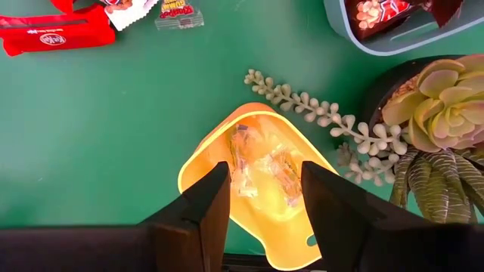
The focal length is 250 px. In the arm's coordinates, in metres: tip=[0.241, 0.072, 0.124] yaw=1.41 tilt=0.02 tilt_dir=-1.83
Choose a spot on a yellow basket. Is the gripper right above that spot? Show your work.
Yellow basket: pixel (283, 233)
Where the gripper would land: (256, 114)
Error right in the image ≈ 0.031 m
Error up in the image ≈ -0.126 m
Image right, in the arm's axes = (cos(yaw), sin(yaw)) = (cos(1.41), sin(1.41)) = (0.160, 0.987)
Image up, in the arm's axes = (-sin(yaw), cos(yaw)) = (-0.987, 0.160)
Move = error right * image right + error up * image up = 0.031 * (0.160, 0.987) + (-0.126) * (-0.987, 0.160) = (0.129, 0.010) m
Target = tip + move = (0.241, 0.072) + (0.129, 0.010) = (0.370, 0.082) m
Length of the move = sqrt(0.129^2 + 0.010^2) = 0.129 m
Lined up (within 0.02 m)? 0.129 >= 0.02, so no
